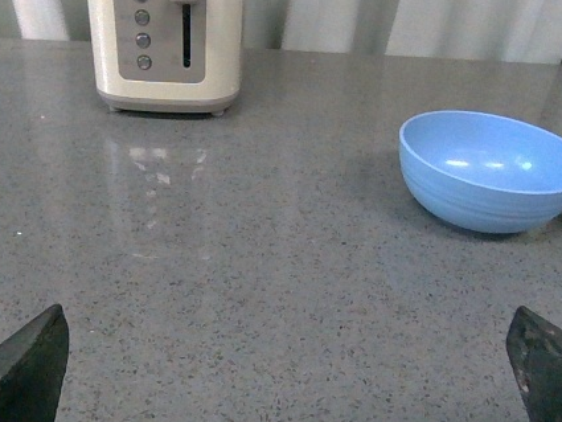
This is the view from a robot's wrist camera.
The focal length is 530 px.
Q: Is the blue bowl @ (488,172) left or right of the robot hand?
A: Right
Q: The blue bowl is how far from the camera?
A: 43.8 cm
